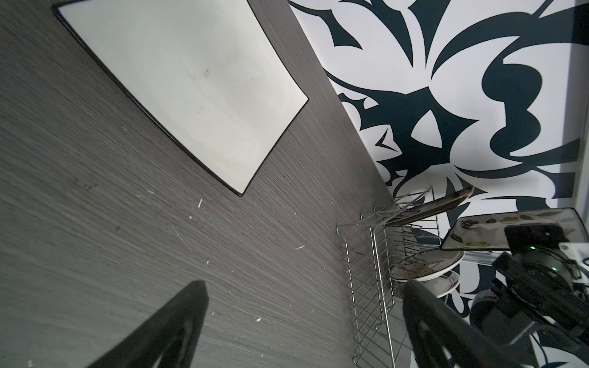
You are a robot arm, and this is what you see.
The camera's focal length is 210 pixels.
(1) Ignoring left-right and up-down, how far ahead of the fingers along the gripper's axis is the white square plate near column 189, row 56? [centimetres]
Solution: 21.9
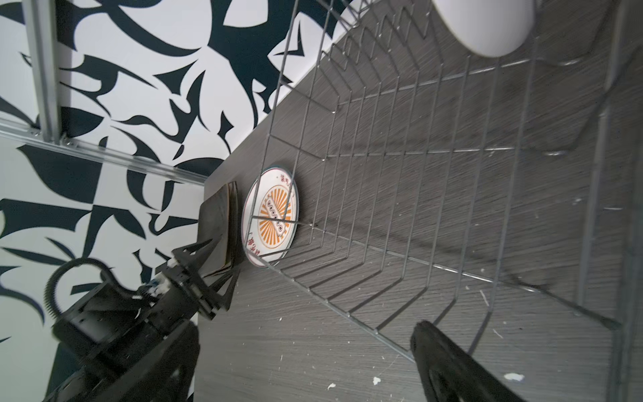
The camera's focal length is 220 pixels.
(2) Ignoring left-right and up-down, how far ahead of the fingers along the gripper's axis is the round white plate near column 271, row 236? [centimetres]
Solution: 33.0
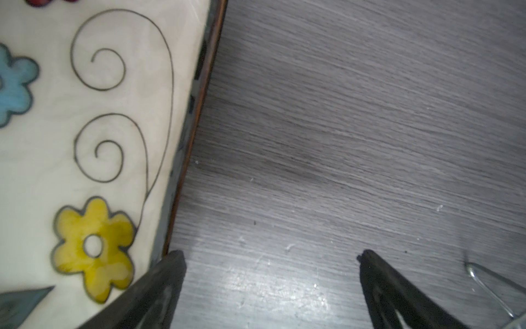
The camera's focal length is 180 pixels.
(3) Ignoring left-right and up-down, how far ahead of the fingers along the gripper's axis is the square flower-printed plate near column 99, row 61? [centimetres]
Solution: 4.2
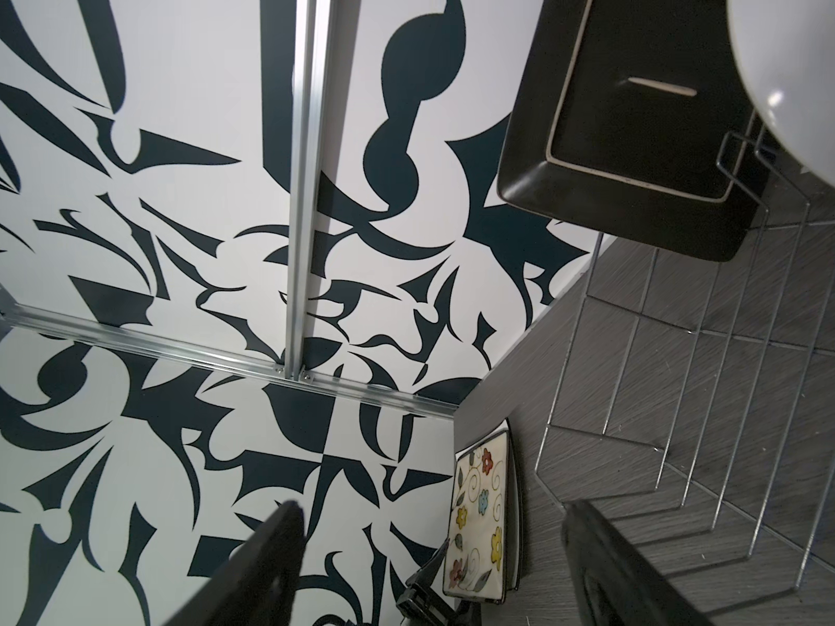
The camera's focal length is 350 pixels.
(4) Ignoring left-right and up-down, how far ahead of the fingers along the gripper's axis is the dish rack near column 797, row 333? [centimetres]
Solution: 15.7
